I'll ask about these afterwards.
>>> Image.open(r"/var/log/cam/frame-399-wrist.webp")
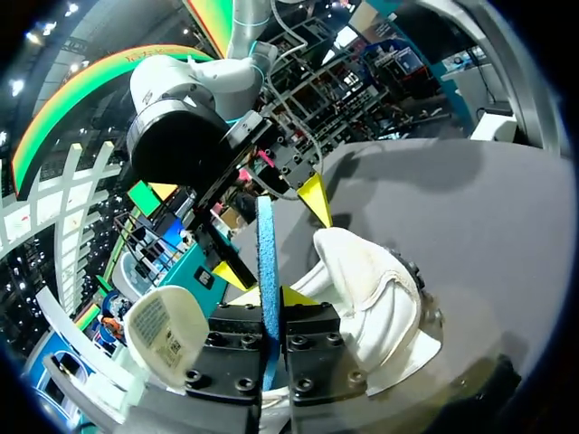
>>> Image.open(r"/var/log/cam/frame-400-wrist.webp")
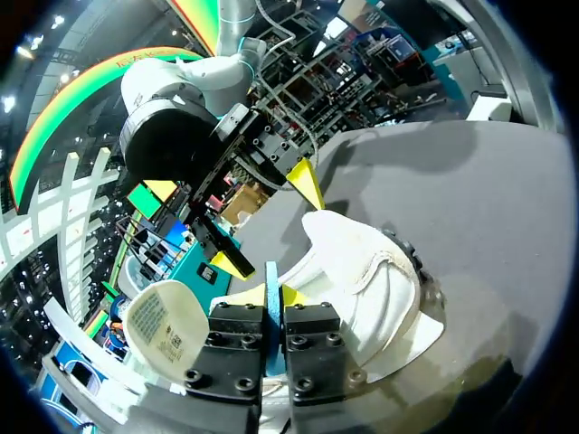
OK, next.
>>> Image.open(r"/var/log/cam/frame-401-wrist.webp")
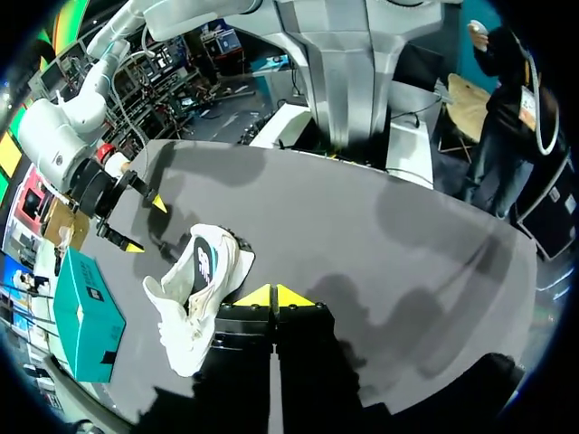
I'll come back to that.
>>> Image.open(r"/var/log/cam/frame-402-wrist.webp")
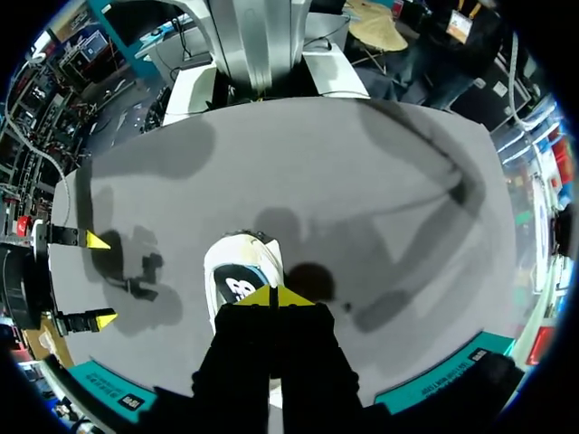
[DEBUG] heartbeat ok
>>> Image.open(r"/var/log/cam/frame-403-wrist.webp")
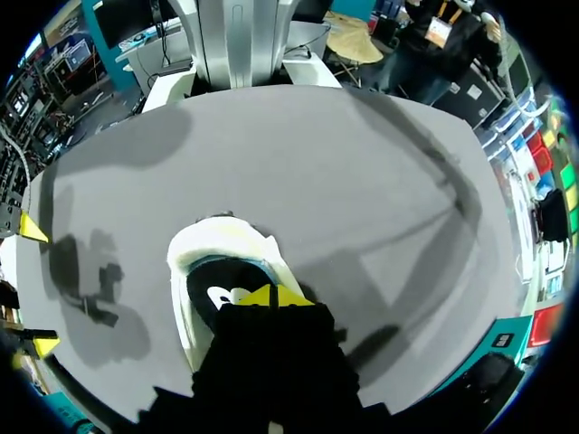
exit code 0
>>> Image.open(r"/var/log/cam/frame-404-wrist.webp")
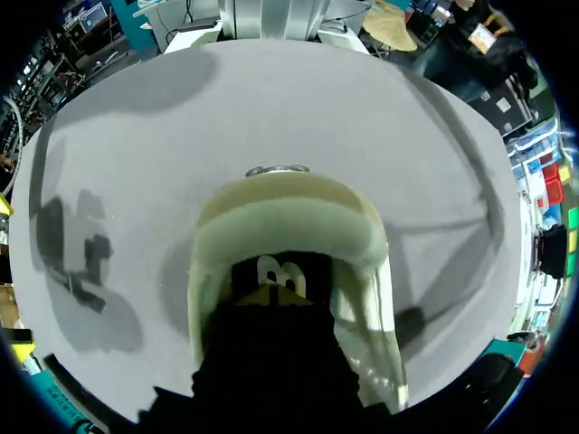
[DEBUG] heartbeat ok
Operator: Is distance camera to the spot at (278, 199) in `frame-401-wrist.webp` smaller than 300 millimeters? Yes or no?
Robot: No
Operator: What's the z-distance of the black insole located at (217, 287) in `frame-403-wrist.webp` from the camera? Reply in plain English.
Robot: About 111 millimeters.
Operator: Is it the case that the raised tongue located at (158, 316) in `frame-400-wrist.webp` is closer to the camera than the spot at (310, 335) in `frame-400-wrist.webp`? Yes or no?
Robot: No
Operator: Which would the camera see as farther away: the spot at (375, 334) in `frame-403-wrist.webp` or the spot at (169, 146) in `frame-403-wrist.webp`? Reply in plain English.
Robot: I'd go with the spot at (169, 146) in `frame-403-wrist.webp`.
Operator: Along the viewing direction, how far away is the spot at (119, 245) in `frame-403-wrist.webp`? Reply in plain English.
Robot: 182 millimeters from the camera.
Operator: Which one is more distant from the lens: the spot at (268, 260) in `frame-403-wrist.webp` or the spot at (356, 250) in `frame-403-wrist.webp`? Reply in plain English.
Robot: The more distant is the spot at (356, 250) in `frame-403-wrist.webp`.
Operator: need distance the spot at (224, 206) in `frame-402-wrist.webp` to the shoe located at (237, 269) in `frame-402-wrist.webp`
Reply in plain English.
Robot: Roughly 140 millimeters in a straight line.
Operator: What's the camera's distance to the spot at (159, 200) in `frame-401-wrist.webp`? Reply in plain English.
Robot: The depth is 298 millimeters.
